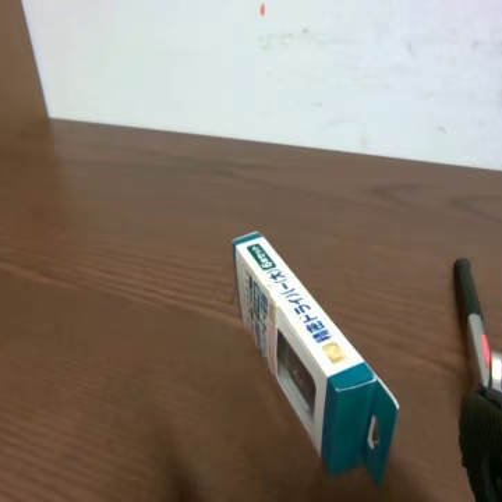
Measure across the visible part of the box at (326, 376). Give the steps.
Real size ≈ 15.7 cm
Edges: (245, 236), (383, 472)
Apparent size = √((383 - 245)² + (472 - 236)²) = 273 px
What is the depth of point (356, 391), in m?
0.206
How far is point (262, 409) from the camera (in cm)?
28.5
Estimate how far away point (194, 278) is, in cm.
39.2
